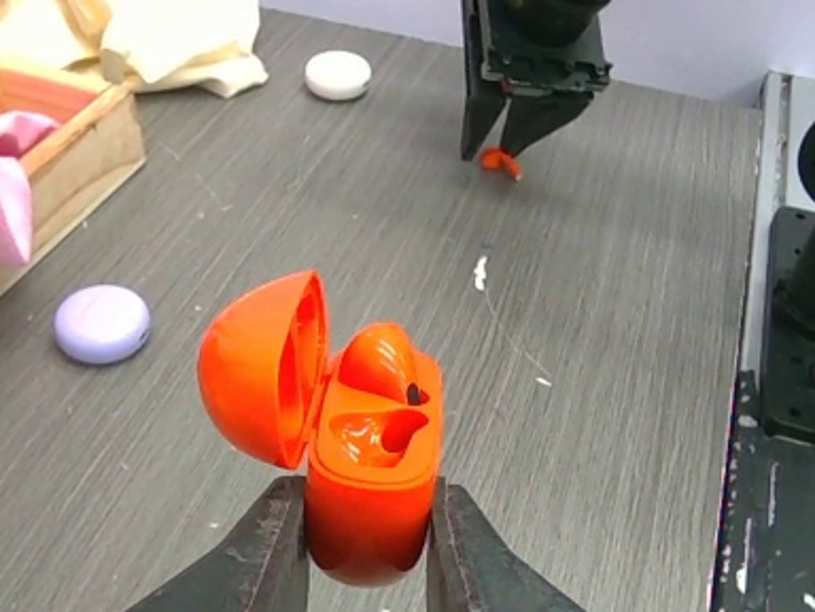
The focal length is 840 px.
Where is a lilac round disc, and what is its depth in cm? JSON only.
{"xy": [100, 324], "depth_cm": 42.5}
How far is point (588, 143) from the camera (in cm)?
59.9
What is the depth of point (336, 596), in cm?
34.9
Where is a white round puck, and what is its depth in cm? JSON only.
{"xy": [338, 75], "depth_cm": 61.9}
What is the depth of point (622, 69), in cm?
71.7
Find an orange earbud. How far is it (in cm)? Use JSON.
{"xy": [380, 362], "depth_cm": 14.3}
